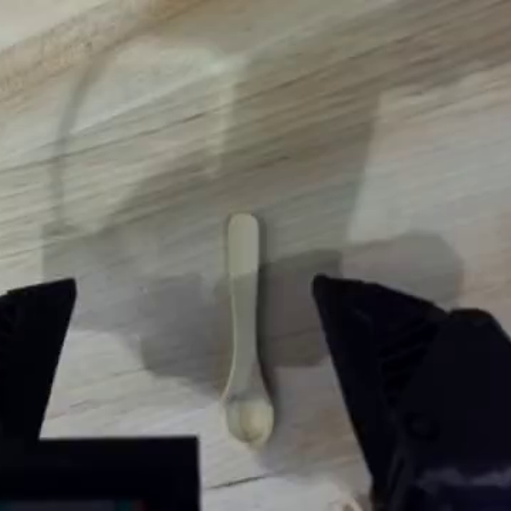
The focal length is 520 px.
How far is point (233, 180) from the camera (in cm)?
22.6
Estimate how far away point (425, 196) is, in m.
0.22
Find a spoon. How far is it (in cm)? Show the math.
Location: (243, 327)
Edges: (233, 215), (251, 445)
Size in pixels = sqrt((251 - 233)**2 + (445 - 215)**2) = 231 px
Physical size ~ 10.9 cm
Depth = focal length * physical size / size in pixels = 520 * 10.9 / 231 = 24.5 cm
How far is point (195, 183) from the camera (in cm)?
22.9
